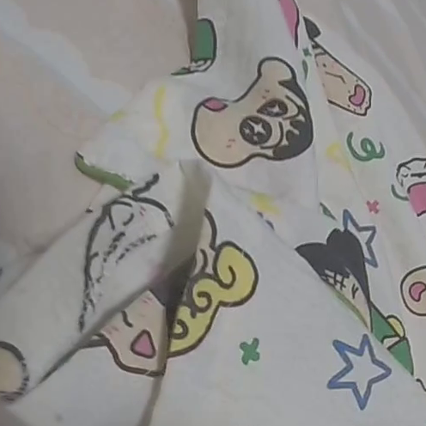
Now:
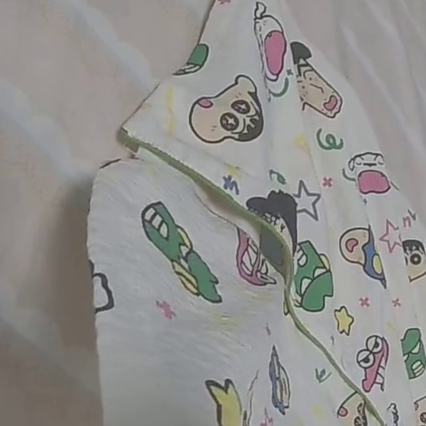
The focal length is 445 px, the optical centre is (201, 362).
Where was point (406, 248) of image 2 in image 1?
out of view
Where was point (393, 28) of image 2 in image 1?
[391, 6]
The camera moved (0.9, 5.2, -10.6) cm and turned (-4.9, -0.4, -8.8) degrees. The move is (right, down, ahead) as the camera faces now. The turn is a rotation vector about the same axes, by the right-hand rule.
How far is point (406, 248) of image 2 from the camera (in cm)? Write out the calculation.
In image 1: out of view, so can't triangulate
Depth by eye ~ 37.4 cm
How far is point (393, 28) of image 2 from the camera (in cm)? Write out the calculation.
In image 1: (391, 6)
Lens distortion: too large to triangulate
Depth by eye ~ 38.2 cm
